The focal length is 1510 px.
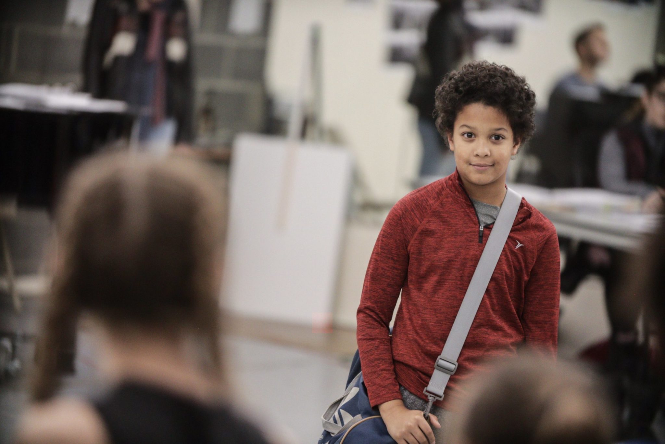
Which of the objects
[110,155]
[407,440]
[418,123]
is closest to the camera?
[110,155]

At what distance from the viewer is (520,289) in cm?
283

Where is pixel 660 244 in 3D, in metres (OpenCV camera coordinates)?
(0.42, 0.03, 1.92)

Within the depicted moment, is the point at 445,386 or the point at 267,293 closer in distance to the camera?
the point at 445,386

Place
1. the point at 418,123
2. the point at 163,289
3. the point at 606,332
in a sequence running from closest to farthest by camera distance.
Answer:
1. the point at 163,289
2. the point at 606,332
3. the point at 418,123

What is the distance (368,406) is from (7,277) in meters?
6.30

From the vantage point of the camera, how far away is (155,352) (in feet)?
5.73

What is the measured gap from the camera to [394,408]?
2.77 metres

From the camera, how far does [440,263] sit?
110 inches

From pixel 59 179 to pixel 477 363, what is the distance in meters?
5.28

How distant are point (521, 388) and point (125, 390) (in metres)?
0.47

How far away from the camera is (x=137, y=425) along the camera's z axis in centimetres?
168

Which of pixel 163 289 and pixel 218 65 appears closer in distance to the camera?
pixel 163 289

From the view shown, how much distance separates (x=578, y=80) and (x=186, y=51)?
276 centimetres

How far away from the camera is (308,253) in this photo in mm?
10289

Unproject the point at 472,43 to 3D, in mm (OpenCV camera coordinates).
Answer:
(1005, -1277, 10797)

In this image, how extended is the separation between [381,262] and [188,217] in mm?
1150

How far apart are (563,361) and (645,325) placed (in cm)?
27

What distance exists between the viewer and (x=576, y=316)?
1030 cm

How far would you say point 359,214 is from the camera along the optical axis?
36.2ft

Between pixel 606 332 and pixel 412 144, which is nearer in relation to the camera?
pixel 606 332

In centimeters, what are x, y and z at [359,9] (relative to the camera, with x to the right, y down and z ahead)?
(20, -155, 1107)

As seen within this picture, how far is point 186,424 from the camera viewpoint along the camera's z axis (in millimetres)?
1708
